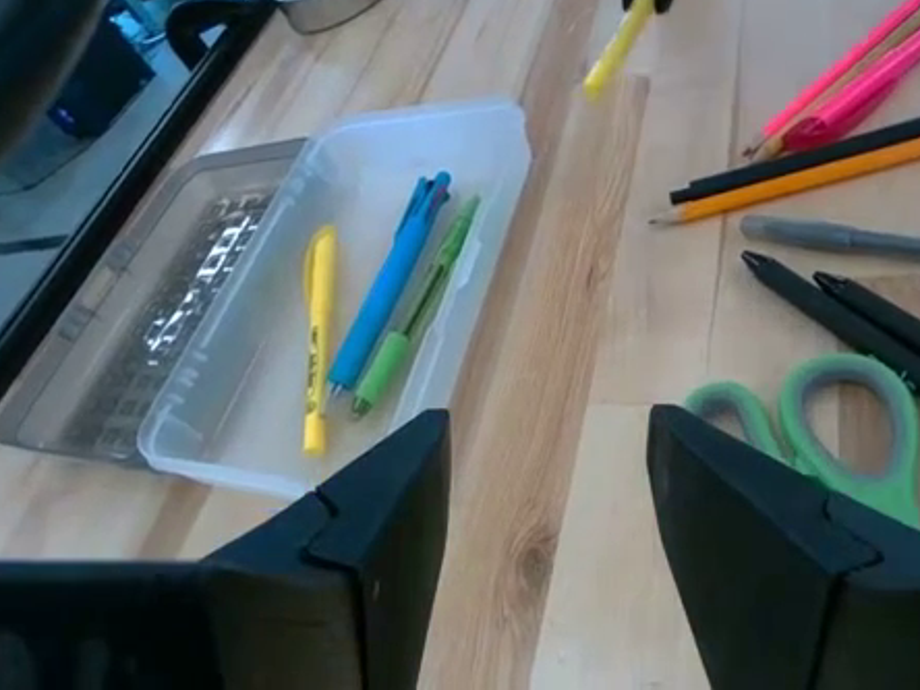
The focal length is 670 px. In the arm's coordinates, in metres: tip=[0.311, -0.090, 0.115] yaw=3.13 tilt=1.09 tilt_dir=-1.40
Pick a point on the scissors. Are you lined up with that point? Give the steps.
Scissors: at (885, 492)
Where the gripper would land if lowered vertically: (673, 649)
Offset right in the image: about 0.070 m
Offset up in the image: about 0.035 m
Image right, in the arm's axes = (cos(yaw), sin(yaw)) = (cos(3.13), sin(3.13)) = (-1.000, 0.012)
Image up, in the arm's axes = (-sin(yaw), cos(yaw)) = (-0.012, -1.000)
Move = offset right * image right + offset up * image up = 0.070 * (-1.000, 0.012) + 0.035 * (-0.012, -1.000) = (-0.070, -0.034) m
New position = tip + move = (0.311, -0.090) + (-0.070, -0.034) = (0.241, -0.124) m
Length of the move = sqrt((-0.070)^2 + (-0.034)^2) = 0.078 m
Lined up (within 0.02 m)? 0.078 >= 0.02, so no
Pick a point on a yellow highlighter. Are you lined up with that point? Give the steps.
Yellow highlighter: at (324, 251)
Where the gripper would land if lowered vertically: (673, 649)
Offset right in the image: about -0.147 m
Offset up in the image: about 0.210 m
Image right, in the arm's axes = (cos(yaw), sin(yaw)) = (cos(3.13), sin(3.13)) = (-1.000, 0.012)
Image up, in the arm's axes = (-sin(yaw), cos(yaw)) = (-0.012, -1.000)
Move = offset right * image right + offset up * image up = -0.147 * (-1.000, 0.012) + 0.210 * (-0.012, -1.000) = (0.144, -0.212) m
New position = tip + move = (0.311, -0.090) + (0.144, -0.212) = (0.455, -0.302) m
Length of the move = sqrt(0.144^2 + (-0.212)^2) = 0.256 m
Lined up (within 0.02 m)? 0.256 >= 0.02, so no
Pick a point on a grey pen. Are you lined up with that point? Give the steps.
Grey pen: at (821, 235)
Where the gripper would land if lowered vertically: (673, 649)
Offset right in the image: about 0.082 m
Offset up in the image: about 0.138 m
Image right, in the arm's axes = (cos(yaw), sin(yaw)) = (cos(3.13), sin(3.13)) = (-1.000, 0.012)
Image up, in the arm's axes = (-sin(yaw), cos(yaw)) = (-0.012, -1.000)
Move = offset right * image right + offset up * image up = 0.082 * (-1.000, 0.012) + 0.138 * (-0.012, -1.000) = (-0.084, -0.137) m
New position = tip + move = (0.311, -0.090) + (-0.084, -0.137) = (0.227, -0.227) m
Length of the move = sqrt((-0.084)^2 + (-0.137)^2) = 0.161 m
Lined up (within 0.02 m)? 0.161 >= 0.02, so no
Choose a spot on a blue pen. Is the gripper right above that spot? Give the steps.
Blue pen: at (429, 199)
Where the gripper would land if lowered vertically: (673, 649)
Offset right in the image: about -0.085 m
Offset up in the image: about 0.224 m
Image right, in the arm's axes = (cos(yaw), sin(yaw)) = (cos(3.13), sin(3.13)) = (-1.000, 0.012)
Image up, in the arm's axes = (-sin(yaw), cos(yaw)) = (-0.012, -1.000)
Move = offset right * image right + offset up * image up = -0.085 * (-1.000, 0.012) + 0.224 * (-0.012, -1.000) = (0.082, -0.225) m
New position = tip + move = (0.311, -0.090) + (0.082, -0.225) = (0.393, -0.315) m
Length of the move = sqrt(0.082^2 + (-0.225)^2) = 0.239 m
Lined up (within 0.02 m)? 0.239 >= 0.02, so no
